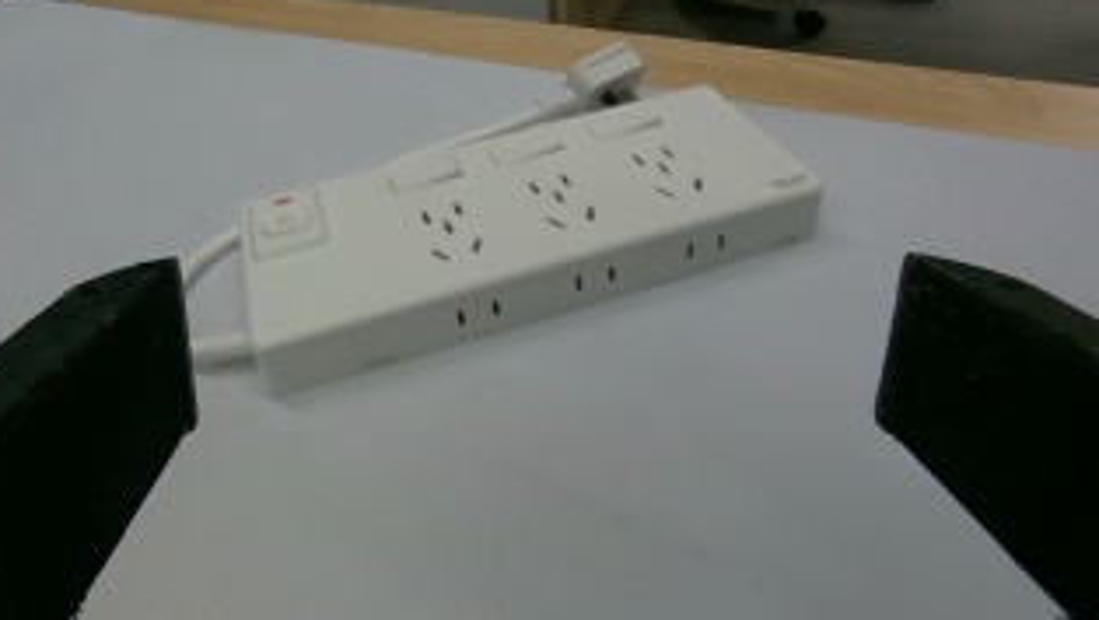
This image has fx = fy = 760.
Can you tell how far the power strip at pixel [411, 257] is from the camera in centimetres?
27
